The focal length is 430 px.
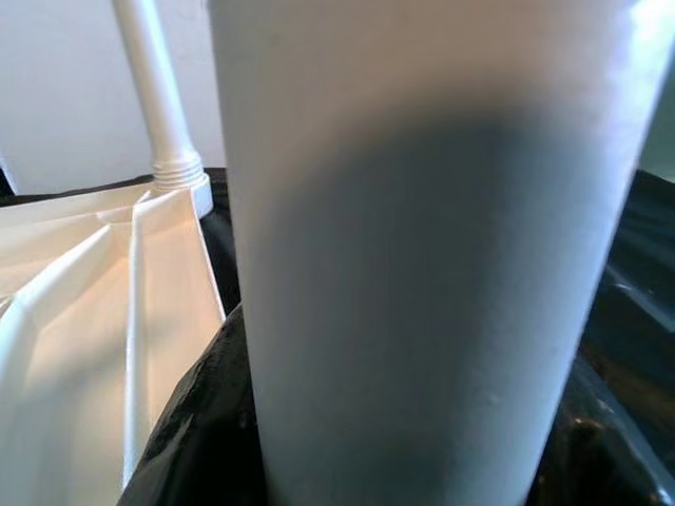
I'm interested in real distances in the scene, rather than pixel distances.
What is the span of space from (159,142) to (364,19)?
0.494m

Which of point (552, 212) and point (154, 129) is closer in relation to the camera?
point (552, 212)

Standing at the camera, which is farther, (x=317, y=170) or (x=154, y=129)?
(x=154, y=129)

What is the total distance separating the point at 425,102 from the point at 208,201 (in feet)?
1.740

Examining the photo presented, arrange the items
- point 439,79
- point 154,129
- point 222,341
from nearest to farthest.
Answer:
1. point 439,79
2. point 222,341
3. point 154,129

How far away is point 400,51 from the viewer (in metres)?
0.042

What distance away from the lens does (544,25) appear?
4.0 cm

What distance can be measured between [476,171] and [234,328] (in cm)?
4.7

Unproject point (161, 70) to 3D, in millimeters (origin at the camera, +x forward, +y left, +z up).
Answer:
(440, 182, 187)

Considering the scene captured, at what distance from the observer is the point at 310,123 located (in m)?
0.047

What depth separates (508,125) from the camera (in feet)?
0.145

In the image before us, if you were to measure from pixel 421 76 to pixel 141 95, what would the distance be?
474 mm

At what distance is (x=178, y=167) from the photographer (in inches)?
19.65

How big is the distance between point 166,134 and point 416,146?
491mm

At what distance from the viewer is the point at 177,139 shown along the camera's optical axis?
491 millimetres

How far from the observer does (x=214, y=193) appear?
600 mm

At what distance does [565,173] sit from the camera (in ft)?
0.153

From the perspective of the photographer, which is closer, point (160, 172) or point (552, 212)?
point (552, 212)

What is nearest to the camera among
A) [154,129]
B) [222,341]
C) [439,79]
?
[439,79]

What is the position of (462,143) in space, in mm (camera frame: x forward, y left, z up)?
(45, -13, 11)

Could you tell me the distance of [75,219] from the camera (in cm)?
43.0

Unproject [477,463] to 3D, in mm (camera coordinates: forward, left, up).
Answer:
(55, -18, -27)

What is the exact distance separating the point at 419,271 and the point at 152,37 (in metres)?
0.465
